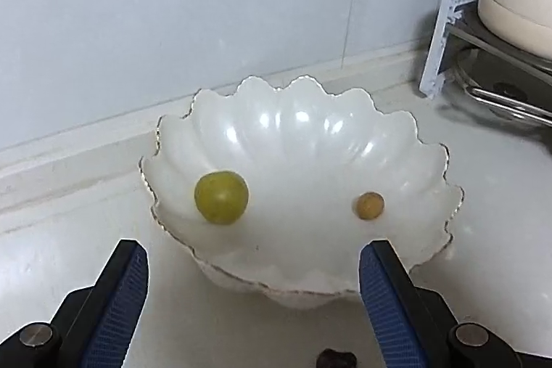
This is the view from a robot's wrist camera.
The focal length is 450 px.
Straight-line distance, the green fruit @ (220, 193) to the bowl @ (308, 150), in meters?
approx. 0.145 meters
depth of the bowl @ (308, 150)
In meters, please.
approx. 0.492 meters
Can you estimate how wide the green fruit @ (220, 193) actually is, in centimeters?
approx. 4.8 centimeters
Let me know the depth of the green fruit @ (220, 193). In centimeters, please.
approx. 38.4 centimeters
